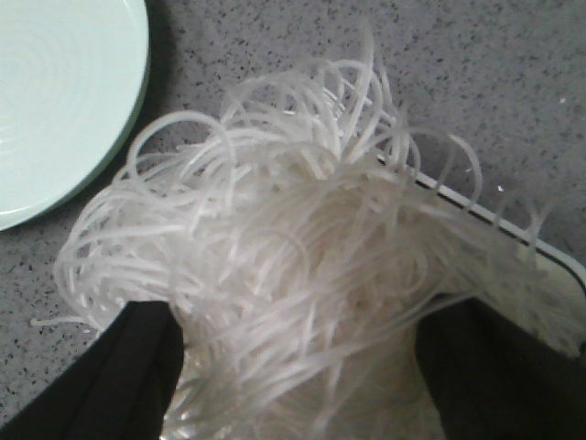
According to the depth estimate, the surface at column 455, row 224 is 11.6 cm from the camera.
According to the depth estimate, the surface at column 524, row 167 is 20.7 cm from the camera.
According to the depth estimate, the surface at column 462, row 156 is 21.2 cm from the camera.
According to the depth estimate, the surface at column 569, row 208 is 20.1 cm from the camera.
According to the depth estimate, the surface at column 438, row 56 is 22.4 cm from the camera.
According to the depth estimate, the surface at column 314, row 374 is 9.3 cm from the camera.
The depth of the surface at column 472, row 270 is 11.3 cm.
